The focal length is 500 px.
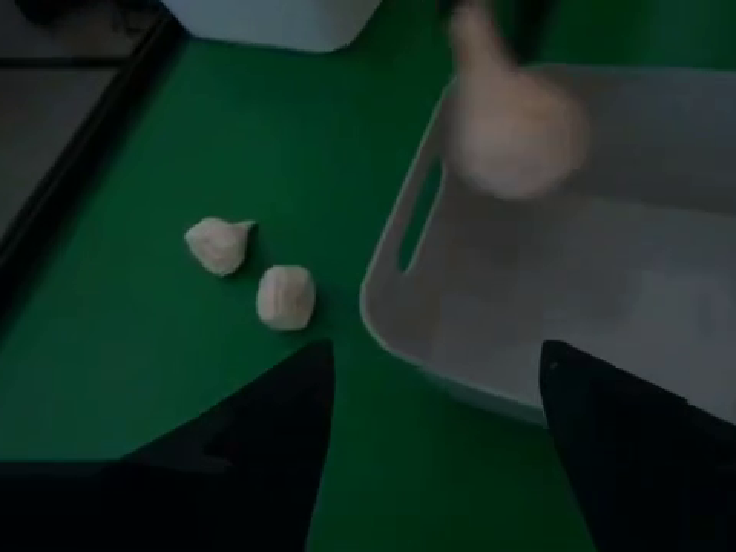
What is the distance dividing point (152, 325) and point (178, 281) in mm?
32

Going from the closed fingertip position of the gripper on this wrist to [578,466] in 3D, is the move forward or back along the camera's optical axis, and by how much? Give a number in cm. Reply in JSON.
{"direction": "back", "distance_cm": 2.2}

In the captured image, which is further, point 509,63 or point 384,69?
point 384,69

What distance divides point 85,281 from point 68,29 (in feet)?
8.585

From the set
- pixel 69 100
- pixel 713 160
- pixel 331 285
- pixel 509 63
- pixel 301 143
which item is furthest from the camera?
pixel 69 100

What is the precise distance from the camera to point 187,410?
0.284 meters

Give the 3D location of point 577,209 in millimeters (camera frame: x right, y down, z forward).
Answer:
(113, -36, 261)

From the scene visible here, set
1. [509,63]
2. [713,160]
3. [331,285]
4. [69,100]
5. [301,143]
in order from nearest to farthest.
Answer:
1. [509,63]
2. [713,160]
3. [331,285]
4. [301,143]
5. [69,100]

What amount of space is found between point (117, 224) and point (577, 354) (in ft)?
1.179

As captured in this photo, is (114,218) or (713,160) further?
(114,218)

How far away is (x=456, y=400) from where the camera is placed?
0.240 meters

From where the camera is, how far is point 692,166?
219mm

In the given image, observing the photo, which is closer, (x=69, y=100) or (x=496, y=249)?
(x=496, y=249)

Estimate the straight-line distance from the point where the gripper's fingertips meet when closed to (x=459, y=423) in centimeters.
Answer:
13.9

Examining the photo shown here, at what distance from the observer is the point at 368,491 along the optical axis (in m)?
0.234

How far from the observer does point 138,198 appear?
0.377 meters

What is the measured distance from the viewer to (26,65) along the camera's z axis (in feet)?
7.643

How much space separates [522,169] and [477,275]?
94 mm

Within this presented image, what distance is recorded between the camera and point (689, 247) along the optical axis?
0.233m

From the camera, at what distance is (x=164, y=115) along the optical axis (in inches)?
16.30

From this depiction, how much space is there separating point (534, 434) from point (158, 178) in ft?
1.040

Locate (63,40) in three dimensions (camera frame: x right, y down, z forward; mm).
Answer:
(-1387, -1076, 2347)

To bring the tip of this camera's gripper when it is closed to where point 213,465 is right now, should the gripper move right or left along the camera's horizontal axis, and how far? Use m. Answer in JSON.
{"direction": "left", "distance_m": 0.034}

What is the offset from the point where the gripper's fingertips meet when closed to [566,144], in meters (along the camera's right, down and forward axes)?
(0.055, -0.067, 0.067)

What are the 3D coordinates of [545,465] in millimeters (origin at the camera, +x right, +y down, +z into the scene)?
(79, 84, 214)

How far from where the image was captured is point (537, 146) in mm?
173

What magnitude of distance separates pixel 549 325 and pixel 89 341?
0.283 metres
